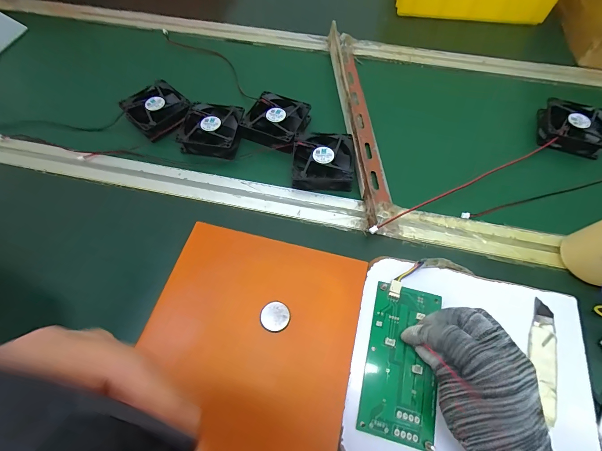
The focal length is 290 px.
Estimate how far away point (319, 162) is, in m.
0.38
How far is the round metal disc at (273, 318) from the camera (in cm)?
29.2
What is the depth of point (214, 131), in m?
0.41
